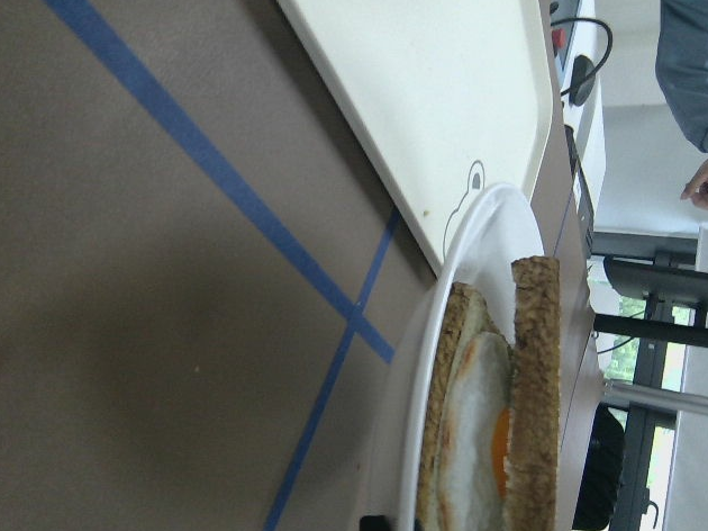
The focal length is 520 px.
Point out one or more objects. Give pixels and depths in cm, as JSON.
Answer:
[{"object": "fried egg", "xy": [479, 440], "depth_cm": 16.4}]

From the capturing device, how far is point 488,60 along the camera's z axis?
0.397m

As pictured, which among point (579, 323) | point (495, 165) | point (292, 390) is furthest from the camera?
point (579, 323)

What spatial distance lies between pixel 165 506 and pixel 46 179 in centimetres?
12.0

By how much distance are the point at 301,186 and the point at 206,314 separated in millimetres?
72

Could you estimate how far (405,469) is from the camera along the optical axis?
0.133m

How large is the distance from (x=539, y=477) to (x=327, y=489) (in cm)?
16.5

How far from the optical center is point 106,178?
0.153m

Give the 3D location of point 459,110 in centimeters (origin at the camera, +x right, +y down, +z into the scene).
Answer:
(7.2, -10.6, 36.0)

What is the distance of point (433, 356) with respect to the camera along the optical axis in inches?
5.84

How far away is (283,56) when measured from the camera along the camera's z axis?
0.209 meters

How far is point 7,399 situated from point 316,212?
141mm

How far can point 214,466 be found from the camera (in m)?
0.204

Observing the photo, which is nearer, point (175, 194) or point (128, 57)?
point (128, 57)

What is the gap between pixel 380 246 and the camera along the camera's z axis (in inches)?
11.57

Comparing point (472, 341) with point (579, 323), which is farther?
point (579, 323)

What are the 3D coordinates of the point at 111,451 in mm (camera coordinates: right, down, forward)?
(-77, 59, 165)

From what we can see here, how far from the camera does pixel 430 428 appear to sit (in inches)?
5.85
